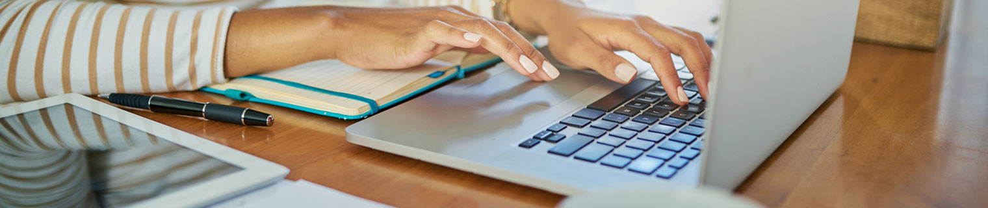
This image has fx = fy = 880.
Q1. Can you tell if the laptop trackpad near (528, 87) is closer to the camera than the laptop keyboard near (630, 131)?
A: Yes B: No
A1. B

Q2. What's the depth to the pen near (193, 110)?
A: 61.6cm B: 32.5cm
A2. A

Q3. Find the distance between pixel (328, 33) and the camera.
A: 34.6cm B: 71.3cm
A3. B

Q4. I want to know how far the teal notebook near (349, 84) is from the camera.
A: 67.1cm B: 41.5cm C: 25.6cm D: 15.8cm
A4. A

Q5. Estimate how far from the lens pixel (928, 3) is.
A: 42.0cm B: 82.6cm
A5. B

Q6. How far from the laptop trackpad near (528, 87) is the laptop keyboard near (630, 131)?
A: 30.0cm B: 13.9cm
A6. B

